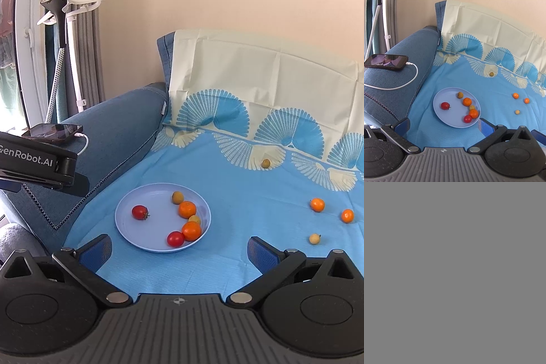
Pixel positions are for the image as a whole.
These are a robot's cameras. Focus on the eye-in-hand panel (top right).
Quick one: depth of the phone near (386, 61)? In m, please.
The depth is 0.268 m.
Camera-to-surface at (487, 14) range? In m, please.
Roughly 0.533 m.
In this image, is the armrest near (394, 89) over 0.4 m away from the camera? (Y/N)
N
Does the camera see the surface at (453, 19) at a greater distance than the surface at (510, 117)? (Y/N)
Y
